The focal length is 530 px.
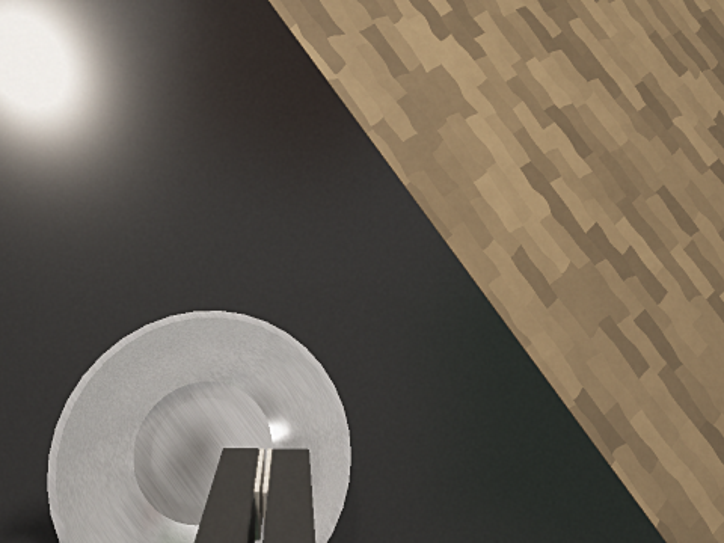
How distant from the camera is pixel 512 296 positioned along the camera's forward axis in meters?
1.304

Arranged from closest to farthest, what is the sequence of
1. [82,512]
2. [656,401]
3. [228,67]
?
[82,512] < [228,67] < [656,401]

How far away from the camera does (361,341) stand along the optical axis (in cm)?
30.2

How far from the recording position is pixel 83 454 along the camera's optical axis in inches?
8.66

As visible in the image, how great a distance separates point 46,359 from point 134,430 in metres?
0.056

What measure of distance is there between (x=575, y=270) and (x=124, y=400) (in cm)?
132.2

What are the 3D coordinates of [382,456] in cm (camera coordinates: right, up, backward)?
(1.1, -10.1, -29.0)

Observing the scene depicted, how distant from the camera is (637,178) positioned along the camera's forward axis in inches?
60.83

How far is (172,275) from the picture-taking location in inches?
10.85

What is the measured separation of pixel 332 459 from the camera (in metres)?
0.248

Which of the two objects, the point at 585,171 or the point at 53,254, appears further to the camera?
the point at 585,171

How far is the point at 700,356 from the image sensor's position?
1451 mm

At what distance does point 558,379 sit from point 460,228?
0.424m

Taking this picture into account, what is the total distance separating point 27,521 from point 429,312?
9.08 inches

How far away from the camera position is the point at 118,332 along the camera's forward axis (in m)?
0.259

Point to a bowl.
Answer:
(180, 424)

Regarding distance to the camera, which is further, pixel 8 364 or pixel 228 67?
pixel 228 67

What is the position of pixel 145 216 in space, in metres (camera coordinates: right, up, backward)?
(-0.118, 0.030, -0.279)
